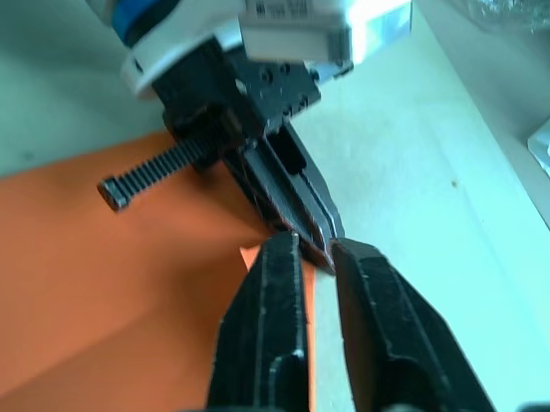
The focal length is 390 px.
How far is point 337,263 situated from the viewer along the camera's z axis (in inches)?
3.60

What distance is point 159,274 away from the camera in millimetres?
161

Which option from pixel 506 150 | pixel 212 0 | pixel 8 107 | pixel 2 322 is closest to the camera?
pixel 212 0

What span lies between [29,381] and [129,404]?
3.4 cm

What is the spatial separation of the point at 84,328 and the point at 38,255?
33 mm

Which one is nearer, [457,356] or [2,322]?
[457,356]

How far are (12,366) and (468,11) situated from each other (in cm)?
41.1

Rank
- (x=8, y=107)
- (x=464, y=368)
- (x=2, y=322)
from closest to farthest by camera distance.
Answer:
(x=464, y=368)
(x=2, y=322)
(x=8, y=107)

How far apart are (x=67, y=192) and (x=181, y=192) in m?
0.05

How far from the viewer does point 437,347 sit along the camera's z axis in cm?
6.3

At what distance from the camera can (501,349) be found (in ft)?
0.65

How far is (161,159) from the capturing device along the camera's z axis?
150 mm

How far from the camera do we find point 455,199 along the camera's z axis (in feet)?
0.77

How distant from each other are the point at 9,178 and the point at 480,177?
26.1 centimetres

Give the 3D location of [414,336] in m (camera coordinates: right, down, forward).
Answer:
(0.023, 0.022, 0.064)

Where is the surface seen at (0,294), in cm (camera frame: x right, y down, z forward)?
(-9.8, 3.1, 14.1)

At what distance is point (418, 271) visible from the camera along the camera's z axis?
0.20m

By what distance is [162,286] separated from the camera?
0.16 metres

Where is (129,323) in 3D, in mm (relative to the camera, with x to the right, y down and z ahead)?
(-55, 45, 150)

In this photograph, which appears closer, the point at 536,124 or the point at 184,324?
the point at 184,324

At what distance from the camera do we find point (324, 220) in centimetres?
17.1

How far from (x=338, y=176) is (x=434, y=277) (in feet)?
0.25

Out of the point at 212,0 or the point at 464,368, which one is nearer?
the point at 464,368
